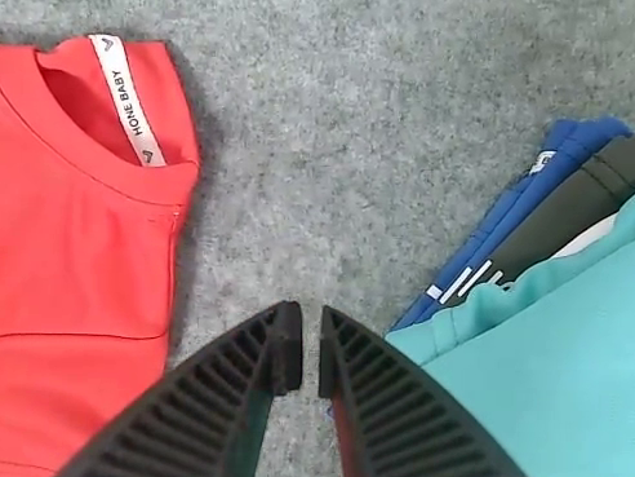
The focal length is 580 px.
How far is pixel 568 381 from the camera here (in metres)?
0.185

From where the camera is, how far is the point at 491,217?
0.244 metres

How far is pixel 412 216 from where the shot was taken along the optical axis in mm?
252

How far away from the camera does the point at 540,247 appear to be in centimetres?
21.9

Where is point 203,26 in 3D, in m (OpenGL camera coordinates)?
(-0.046, 0.086, -0.237)

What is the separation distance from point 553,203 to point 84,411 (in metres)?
0.214

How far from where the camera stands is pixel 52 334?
0.817ft

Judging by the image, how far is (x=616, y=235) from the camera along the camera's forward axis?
0.649 ft

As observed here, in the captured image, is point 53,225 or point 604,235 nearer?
point 604,235

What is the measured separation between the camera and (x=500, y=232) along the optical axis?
23.3cm

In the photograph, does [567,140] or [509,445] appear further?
[567,140]

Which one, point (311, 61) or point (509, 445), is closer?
point (509, 445)

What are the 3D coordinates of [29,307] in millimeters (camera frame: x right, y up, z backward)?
(-118, -28, -245)

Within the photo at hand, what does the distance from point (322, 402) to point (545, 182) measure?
136mm

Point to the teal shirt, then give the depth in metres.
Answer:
(614, 381), 0.181 metres

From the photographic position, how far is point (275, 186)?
0.248 meters

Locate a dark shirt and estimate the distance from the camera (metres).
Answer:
[589, 191], 0.212 metres

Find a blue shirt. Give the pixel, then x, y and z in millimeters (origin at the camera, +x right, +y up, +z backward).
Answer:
(511,219), at (78, 8, -232)

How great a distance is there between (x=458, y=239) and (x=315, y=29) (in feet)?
0.355

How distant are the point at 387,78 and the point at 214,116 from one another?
2.91 inches
